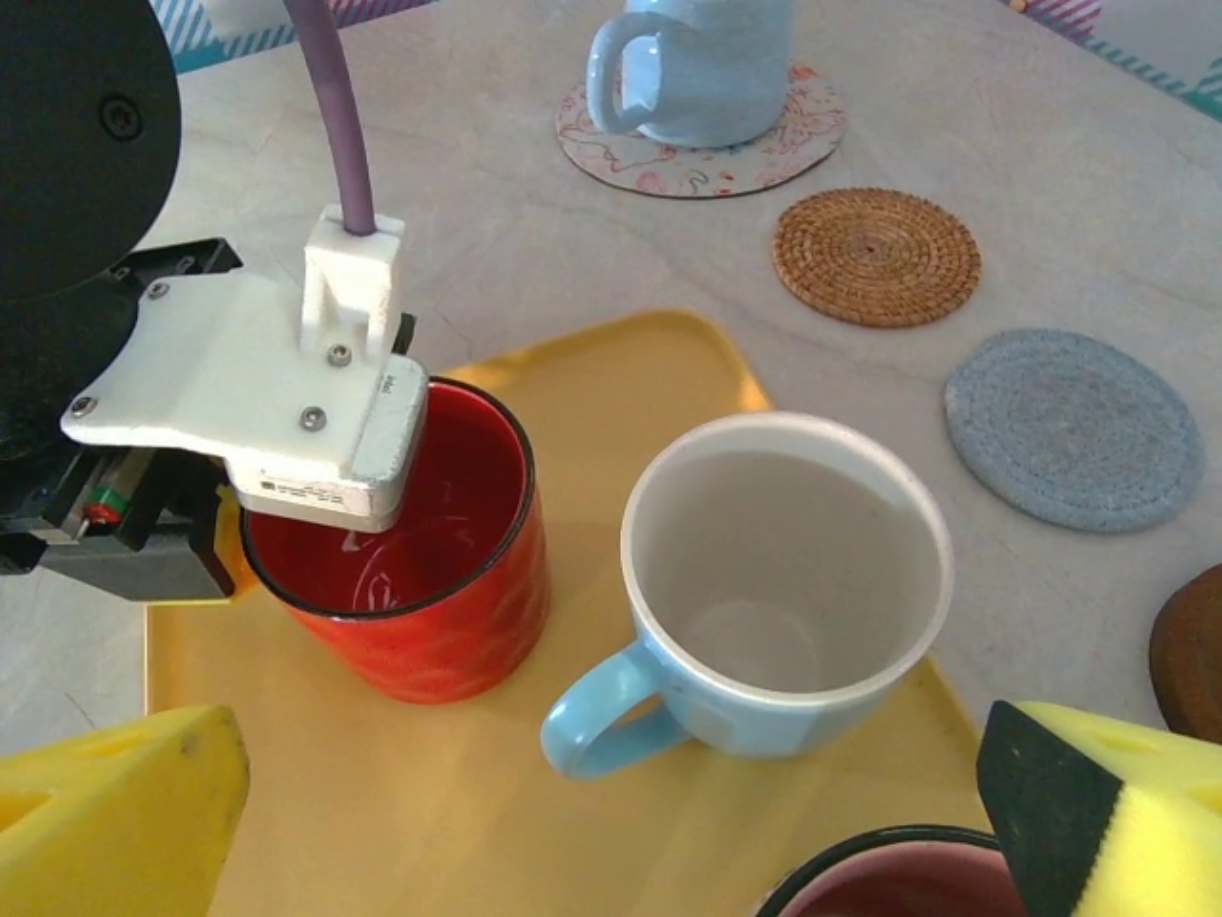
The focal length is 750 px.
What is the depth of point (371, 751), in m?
0.266
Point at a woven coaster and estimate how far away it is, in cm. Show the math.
Location: (871, 256)
Opposite edges: (774, 257), (978, 257)
Size in pixels = 978 − 774 = 204 px
Actual size ≈ 10.6 cm
Depth = focal length × actual size ÷ size in pixels = 750 × 10.6 ÷ 204 = 39.0 cm
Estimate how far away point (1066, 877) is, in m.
0.078
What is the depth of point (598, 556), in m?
0.305
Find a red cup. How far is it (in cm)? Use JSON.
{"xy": [430, 602], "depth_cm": 19.9}
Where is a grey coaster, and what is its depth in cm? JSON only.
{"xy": [1062, 425], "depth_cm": 32.5}
